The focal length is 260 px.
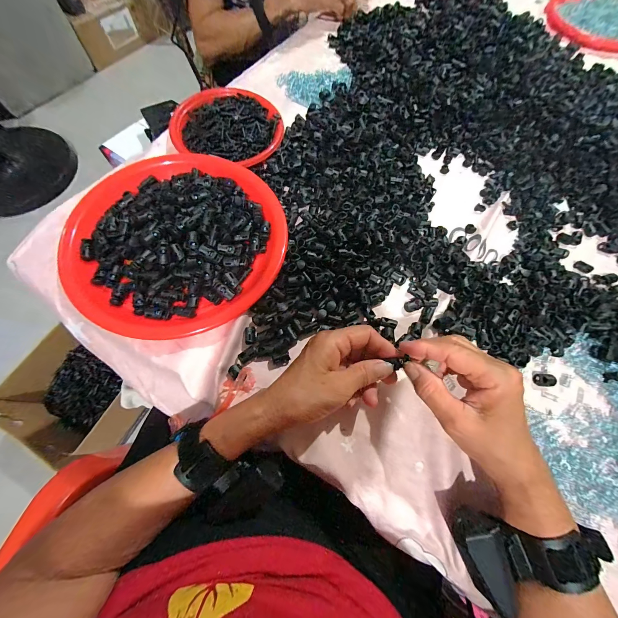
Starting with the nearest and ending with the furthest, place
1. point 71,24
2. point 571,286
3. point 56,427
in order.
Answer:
point 571,286 → point 56,427 → point 71,24

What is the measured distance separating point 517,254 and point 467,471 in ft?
0.95

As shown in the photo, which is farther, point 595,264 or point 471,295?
point 595,264

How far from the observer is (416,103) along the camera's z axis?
1.385ft

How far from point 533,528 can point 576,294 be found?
28.8cm

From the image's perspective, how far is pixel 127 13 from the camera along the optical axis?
3.566 ft

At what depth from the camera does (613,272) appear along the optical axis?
365 mm

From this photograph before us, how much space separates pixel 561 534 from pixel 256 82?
67.9 centimetres

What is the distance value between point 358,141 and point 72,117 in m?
1.13

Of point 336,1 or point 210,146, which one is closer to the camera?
point 210,146

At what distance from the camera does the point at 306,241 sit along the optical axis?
339mm

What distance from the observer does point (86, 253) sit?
31.1cm

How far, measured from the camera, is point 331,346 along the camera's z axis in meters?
0.24

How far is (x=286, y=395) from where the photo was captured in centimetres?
22.3

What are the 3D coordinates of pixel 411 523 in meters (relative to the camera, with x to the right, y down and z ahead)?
(0.097, 0.204, 0.251)

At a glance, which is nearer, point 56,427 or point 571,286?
point 571,286

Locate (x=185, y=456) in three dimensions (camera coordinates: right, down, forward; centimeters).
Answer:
(-10.2, 12.2, 21.9)

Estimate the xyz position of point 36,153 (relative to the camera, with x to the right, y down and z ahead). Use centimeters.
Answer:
(-104.4, -59.6, 101.7)

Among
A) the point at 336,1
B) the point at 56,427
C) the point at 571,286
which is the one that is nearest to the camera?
the point at 571,286

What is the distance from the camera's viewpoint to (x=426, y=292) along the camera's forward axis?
33.7cm

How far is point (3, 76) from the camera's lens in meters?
0.89

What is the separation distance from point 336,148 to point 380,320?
9.63 inches

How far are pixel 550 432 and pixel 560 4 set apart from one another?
36.41 inches
